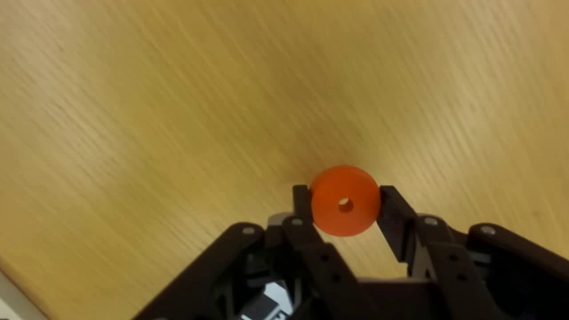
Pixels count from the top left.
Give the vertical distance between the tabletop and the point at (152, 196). 0.0 centimeters
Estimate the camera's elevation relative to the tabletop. 17.3 centimeters
